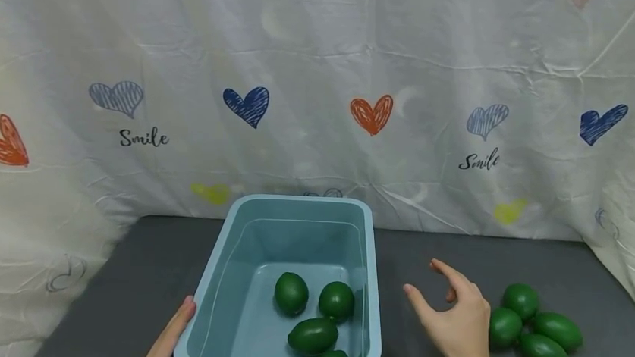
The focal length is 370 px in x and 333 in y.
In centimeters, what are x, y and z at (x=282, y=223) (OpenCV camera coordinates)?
(-6.3, 9.0, 69.1)

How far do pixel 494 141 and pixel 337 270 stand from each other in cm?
39.2

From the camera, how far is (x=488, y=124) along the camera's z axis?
1.999 feet

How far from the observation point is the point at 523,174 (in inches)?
26.89

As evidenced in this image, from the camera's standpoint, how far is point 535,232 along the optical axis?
2.565ft

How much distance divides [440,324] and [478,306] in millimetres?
57

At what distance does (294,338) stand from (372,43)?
0.496 meters

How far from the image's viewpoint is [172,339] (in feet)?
1.405

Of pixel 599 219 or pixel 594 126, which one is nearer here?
pixel 594 126

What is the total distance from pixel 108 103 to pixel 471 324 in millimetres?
644

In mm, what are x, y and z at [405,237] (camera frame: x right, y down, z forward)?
(195, 146, 817)

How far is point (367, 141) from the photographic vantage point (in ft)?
2.102

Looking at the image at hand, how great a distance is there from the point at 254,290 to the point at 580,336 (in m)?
0.546

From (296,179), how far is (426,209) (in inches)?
11.05

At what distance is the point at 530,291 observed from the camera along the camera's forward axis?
24.66 inches

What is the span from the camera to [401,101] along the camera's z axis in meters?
0.602

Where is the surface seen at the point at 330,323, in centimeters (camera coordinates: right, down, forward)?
(2.1, 25.1, 58.7)

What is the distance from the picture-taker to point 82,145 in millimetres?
679

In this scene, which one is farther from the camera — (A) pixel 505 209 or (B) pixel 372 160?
(A) pixel 505 209

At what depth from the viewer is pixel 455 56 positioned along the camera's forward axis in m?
0.513
